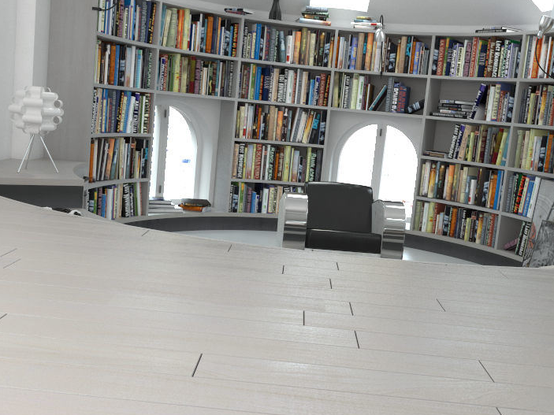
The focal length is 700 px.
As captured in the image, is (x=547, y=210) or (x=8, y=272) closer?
(x=8, y=272)

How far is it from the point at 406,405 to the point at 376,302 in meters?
0.71

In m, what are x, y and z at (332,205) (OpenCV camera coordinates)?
(0.40, -0.01, 5.12)

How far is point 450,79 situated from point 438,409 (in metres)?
5.54

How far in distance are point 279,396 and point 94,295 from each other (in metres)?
0.73

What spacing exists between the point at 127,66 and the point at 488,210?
11.0ft

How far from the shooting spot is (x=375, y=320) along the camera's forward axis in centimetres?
182

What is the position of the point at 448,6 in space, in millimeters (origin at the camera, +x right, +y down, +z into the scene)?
(1606, -1886, 6538)

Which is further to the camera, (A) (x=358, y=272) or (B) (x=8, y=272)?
(A) (x=358, y=272)

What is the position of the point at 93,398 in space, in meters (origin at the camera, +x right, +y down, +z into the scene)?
(-0.32, 0.33, 1.21)

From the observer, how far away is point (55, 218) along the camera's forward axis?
2847mm

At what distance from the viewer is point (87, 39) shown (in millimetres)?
5122

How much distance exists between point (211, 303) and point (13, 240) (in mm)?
906

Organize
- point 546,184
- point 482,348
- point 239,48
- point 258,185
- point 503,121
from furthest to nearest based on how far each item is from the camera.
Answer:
point 258,185 > point 239,48 > point 503,121 > point 546,184 > point 482,348

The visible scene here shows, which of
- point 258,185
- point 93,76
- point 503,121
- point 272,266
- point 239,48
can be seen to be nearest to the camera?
point 272,266

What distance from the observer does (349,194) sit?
517 cm

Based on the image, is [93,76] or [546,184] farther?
[546,184]

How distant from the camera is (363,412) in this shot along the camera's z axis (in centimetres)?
126

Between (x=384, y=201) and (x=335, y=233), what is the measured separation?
0.43 metres

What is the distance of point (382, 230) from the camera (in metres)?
4.70

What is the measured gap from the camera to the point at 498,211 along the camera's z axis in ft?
20.0

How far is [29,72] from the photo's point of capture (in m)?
4.91

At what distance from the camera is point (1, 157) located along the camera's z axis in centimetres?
484
